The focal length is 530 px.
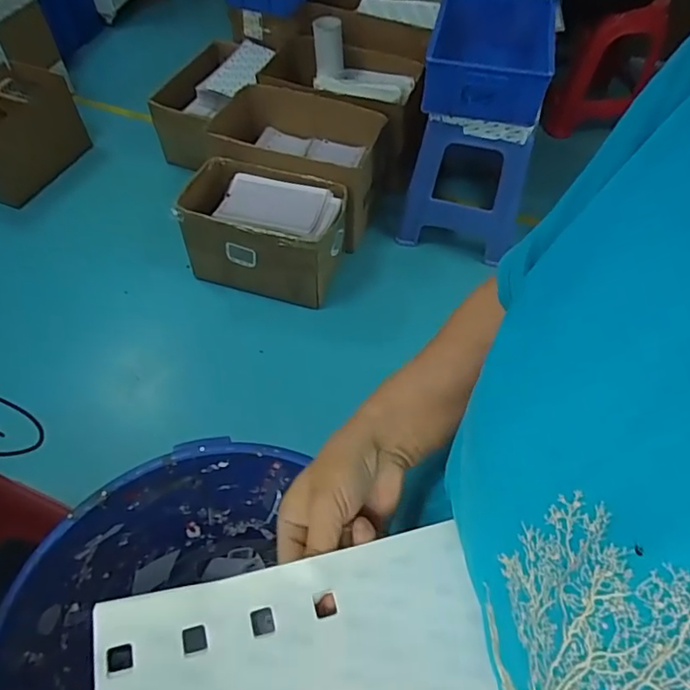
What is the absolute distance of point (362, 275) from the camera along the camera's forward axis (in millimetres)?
1682

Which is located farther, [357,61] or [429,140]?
[357,61]

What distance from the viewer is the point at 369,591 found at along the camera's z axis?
1.060 feet

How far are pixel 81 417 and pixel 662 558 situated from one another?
1.484m

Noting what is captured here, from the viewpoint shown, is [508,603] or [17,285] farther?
[17,285]

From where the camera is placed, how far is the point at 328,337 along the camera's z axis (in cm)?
159.2

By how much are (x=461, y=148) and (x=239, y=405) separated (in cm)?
96.3

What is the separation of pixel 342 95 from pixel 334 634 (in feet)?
5.595

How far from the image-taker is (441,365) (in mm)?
381

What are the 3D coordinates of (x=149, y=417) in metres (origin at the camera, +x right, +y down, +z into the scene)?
(-0.542, 0.200, 1.484)

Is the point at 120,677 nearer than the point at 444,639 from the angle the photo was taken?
Yes

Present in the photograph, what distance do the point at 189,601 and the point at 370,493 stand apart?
12.6 centimetres

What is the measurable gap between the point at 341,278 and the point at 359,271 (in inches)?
2.69

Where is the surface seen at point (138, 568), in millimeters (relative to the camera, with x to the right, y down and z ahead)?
(-337, 364, 872)

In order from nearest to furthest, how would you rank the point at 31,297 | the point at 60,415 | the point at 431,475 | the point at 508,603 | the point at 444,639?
the point at 508,603 → the point at 444,639 → the point at 431,475 → the point at 60,415 → the point at 31,297

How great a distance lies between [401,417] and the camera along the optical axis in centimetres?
36.7

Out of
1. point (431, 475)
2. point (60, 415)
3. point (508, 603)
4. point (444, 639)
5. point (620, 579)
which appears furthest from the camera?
point (60, 415)

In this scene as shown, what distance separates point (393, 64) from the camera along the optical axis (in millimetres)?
1936

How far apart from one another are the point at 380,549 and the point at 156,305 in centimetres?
140.1

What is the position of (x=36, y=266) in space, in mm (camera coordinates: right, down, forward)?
(-995, -252, 1724)

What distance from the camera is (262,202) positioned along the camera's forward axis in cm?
151.9

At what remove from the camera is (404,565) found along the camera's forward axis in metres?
0.334

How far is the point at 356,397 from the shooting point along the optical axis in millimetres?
1639
